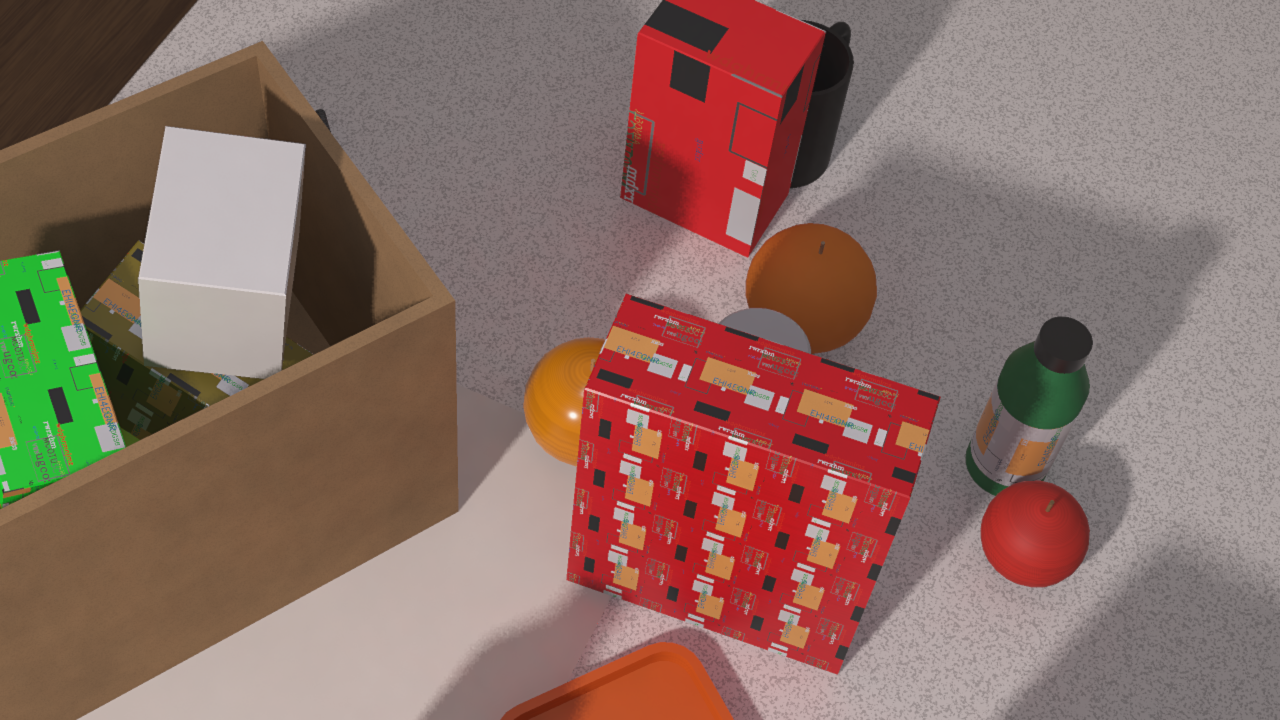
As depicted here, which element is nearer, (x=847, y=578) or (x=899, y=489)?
(x=899, y=489)

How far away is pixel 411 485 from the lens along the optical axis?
102.9 centimetres

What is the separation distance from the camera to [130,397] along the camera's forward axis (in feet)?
3.189

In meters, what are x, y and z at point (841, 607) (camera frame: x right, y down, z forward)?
(0.108, 0.133, 0.985)

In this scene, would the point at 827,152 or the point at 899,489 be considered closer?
the point at 899,489

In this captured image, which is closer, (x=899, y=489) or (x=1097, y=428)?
(x=899, y=489)

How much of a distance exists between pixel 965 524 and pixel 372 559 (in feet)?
1.170

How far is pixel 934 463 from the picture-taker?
1.135 meters

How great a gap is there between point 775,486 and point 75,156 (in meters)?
0.404

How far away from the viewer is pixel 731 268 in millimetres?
1205

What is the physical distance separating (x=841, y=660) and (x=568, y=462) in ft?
0.646

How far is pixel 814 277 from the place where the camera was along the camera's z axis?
1.114 metres

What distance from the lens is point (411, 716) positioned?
1.019 m

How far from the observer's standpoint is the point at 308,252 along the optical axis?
1.083m

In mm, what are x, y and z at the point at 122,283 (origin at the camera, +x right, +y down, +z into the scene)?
(-271, -40, 960)

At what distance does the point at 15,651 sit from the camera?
91.1 cm

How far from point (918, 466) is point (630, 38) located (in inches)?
20.77

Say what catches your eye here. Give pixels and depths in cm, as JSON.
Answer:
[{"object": "bottle", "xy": [1031, 407], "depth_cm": 104.3}]
